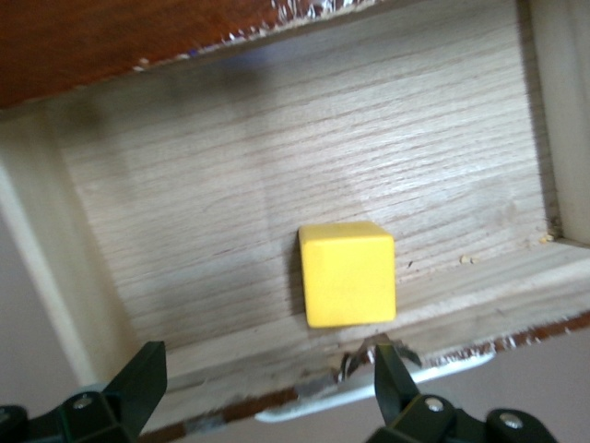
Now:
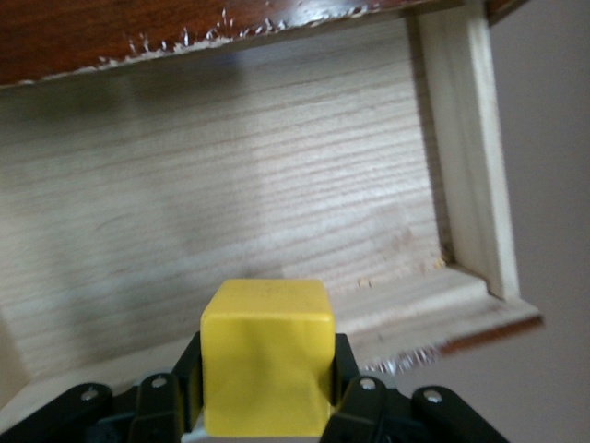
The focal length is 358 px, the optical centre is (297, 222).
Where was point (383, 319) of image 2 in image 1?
[497, 295]
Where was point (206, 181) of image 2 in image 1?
[308, 159]
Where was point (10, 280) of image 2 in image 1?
[126, 261]
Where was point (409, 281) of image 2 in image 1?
[515, 257]
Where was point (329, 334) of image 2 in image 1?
moved
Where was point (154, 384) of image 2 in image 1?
on the gripper
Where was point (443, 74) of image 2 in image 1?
[560, 34]
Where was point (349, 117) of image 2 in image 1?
[452, 89]
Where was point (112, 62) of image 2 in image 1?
[259, 32]
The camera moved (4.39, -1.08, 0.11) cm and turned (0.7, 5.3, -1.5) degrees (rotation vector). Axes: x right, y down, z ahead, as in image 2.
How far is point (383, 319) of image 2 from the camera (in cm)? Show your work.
Same point in image 1: (497, 295)
Lens distortion: small
Without the rotation = (497, 295) rotated by (-0.7, -5.3, 1.5) degrees = (454, 301)
Disparity in x = 454 - 383 = 71 px
Pixels from centre = 454 - 297 = 157 px
Depth = (focal length * move right - pixels from centre * move ahead) / disparity = (358 * 4.39 - 157 * 0.11) / 71 = (1571.62 - 17.27) / 71 = 1554.35 / 71 = 21.9 cm
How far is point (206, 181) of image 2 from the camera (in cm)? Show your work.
Same point in image 1: (308, 159)
Lens distortion: small
Without the rotation = (308, 159) rotated by (-0.7, -5.3, 1.5) degrees = (276, 163)
Disparity in x = 276 - 206 = 70 px
Pixels from centre = 276 - 297 = -21 px
Depth = (focal length * move right - pixels from centre * move ahead) / disparity = (358 * 4.39 - (-21) * 0.11) / 70 = (1571.62 - (-2.31)) / 70 = 1573.93 / 70 = 22.5 cm
